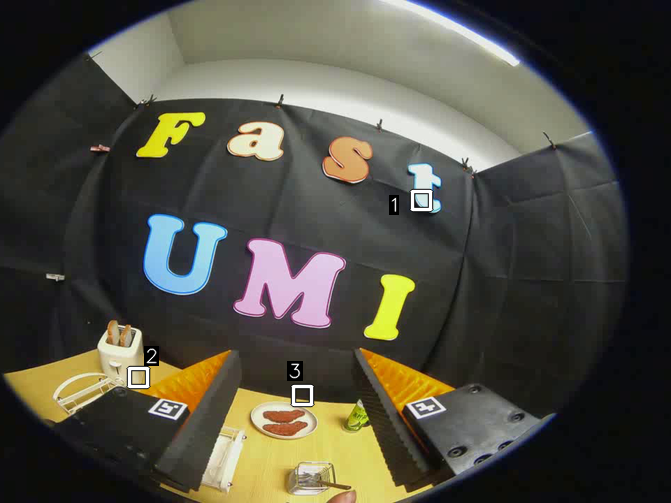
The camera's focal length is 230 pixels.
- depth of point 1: 94.3 cm
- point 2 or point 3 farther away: point 3
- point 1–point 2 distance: 127.6 cm
